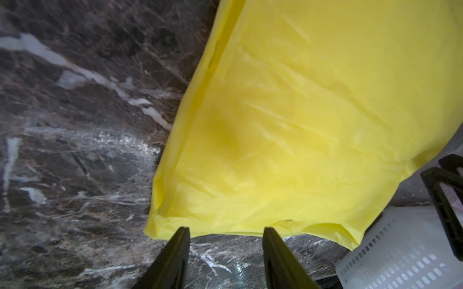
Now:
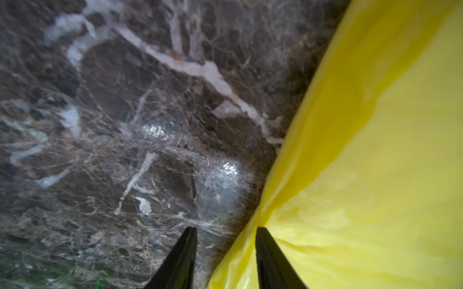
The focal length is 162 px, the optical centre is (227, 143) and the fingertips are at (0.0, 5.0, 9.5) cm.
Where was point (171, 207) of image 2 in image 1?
[67, 189]
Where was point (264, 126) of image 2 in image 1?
[118, 89]
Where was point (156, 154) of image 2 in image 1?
[19, 139]
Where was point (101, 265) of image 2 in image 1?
[21, 271]
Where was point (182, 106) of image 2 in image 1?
[20, 83]
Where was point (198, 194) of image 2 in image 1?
[88, 169]
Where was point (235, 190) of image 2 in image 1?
[124, 157]
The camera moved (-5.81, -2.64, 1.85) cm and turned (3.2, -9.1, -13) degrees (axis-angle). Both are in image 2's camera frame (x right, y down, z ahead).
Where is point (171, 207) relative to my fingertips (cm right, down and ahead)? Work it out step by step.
Match in image 1: (67, 189)
Lens distortion: small
Corrected for the turn = (67, 189) rotated by (-3.2, 9.1, 13) degrees = (104, 162)
Disparity in x = 104 - 171 = -67 px
Pixels from centre = 104 - 227 = -123 px
Depth = (focal length * move right - pixels from centre * move ahead) / disparity = (162 * (-5.81) - (-123) * 1.85) / (-67) = (-941.22 - (-227.55)) / (-67) = -713.67 / (-67) = 10.7 cm
Right of the camera ~ -3.6 cm
Down from the camera ~ 3.9 cm
Offset = (right, down, depth) - fingertips = (-3.6, 3.9, 10.7) - (0.0, 5.0, 9.5) = (-3.6, -1.1, 1.2) cm
Would closing now pinch that exact spot? maybe
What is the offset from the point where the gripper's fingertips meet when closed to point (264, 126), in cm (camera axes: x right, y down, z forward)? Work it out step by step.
Match in image 1: (118, 89)
Lens distortion: small
Corrected for the turn = (118, 89) rotated by (-3.2, 9.1, 13) degrees = (165, 85)
Disparity in x = 165 - 264 = -99 px
Pixels from centre = 165 - 227 = -62 px
Depth = (focal length * move right - pixels from centre * move ahead) / disparity = (162 * (-5.81) - (-62) * 1.85) / (-99) = (-941.22 - (-114.7)) / (-99) = -826.52 / (-99) = 8.3 cm
Right of the camera = (x - centre x) * depth / focal length = (264 - 227) * 8.3 / 162 = 1.9 cm
Down from the camera = (y - centre y) * depth / focal length = (126 - 143) * 8.3 / 162 = -0.9 cm
Offset = (right, down, depth) - fingertips = (1.9, -0.9, 8.3) - (0.0, 5.0, 9.5) = (1.9, -5.9, -1.2) cm
Would closing now pinch that exact spot? no
